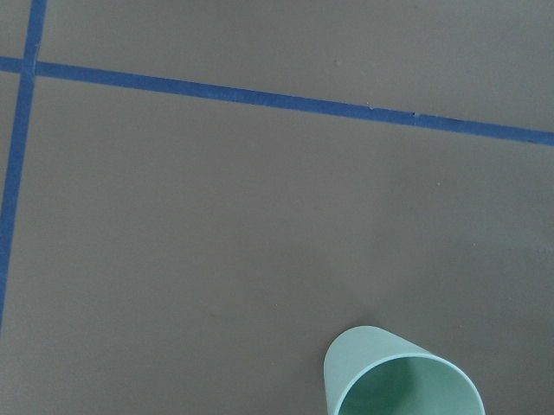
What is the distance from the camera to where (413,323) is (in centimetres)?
27.2

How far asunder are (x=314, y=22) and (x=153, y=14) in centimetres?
10.7

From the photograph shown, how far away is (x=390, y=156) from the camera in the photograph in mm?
272

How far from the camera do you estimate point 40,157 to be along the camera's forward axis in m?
0.262

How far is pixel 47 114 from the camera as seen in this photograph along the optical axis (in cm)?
26.3

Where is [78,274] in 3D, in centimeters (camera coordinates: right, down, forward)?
(-13.0, 4.3, 26.3)

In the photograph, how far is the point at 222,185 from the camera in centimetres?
26.7

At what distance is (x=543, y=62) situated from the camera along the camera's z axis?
277 mm

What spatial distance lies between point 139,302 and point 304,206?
0.413 feet

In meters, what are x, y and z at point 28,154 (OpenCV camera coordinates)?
(-0.163, -0.036, 0.262)

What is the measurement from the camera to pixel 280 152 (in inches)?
10.59

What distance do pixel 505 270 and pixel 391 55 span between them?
16.6 centimetres

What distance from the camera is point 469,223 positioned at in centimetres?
27.4

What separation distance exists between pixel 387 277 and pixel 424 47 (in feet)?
0.520

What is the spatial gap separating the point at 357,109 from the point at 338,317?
0.463 feet

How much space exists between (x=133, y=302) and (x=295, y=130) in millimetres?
156

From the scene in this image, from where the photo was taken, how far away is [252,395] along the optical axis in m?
0.267

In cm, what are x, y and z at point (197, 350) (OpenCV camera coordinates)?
(-5.2, 9.4, 26.6)
